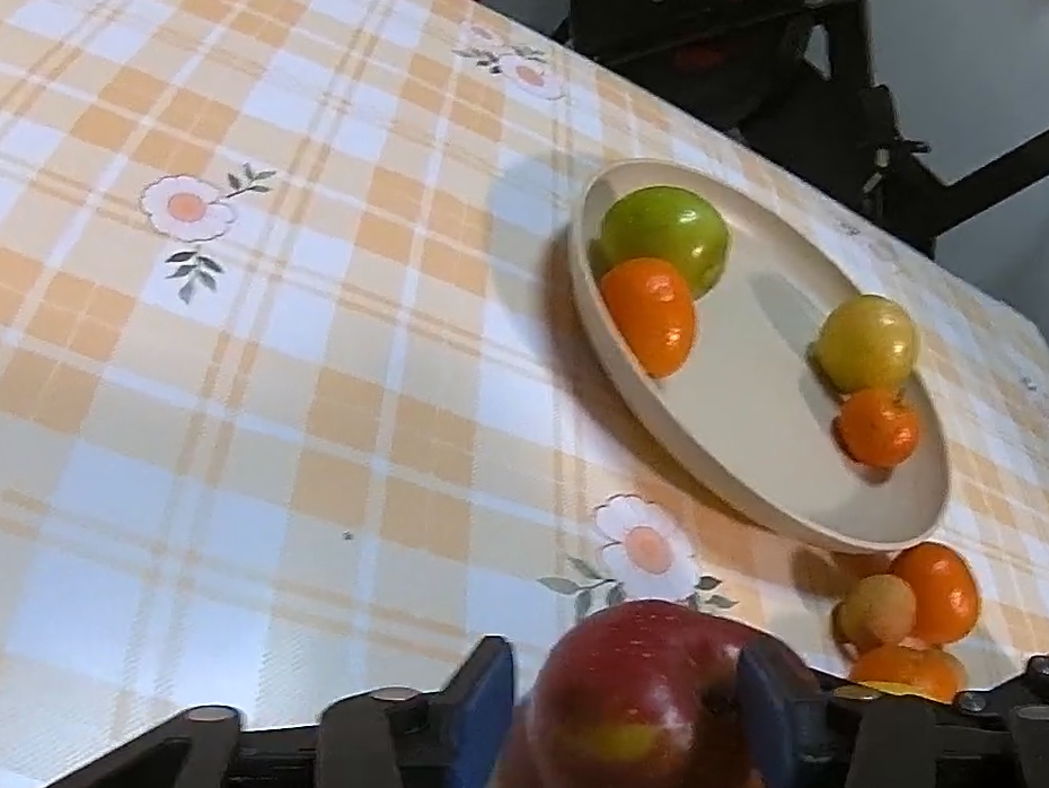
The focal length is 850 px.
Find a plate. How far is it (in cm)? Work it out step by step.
Position in the image: (742, 414)
Opposite edges: (586, 192), (929, 536)
Apparent size = sqrt((929 - 586)**2 + (536 - 192)**2) = 486 px
Physical size ~ 18.7 cm
Depth = focal length * physical size / apparent size = 850 * 18.7 / 486 = 32.7 cm
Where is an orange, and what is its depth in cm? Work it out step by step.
Position in the image: (649, 297)
Opposite edges: (629, 259), (682, 365)
Apparent size = sqrt((682 - 629)**2 + (365 - 259)**2) = 119 px
Physical size ~ 4.0 cm
Depth = focal length * physical size / apparent size = 850 * 4.0 / 119 = 28.6 cm
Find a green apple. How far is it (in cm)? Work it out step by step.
Position in the image: (661, 221)
Opposite edges: (605, 215), (726, 254)
Apparent size = sqrt((726 - 605)**2 + (254 - 215)**2) = 127 px
Physical size ~ 4.8 cm
Depth = focal length * physical size / apparent size = 850 * 4.8 / 127 = 32.1 cm
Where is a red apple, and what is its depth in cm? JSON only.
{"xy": [636, 736], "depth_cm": 14.5}
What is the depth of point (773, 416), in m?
0.335
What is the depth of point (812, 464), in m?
0.333
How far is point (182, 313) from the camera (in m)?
0.205
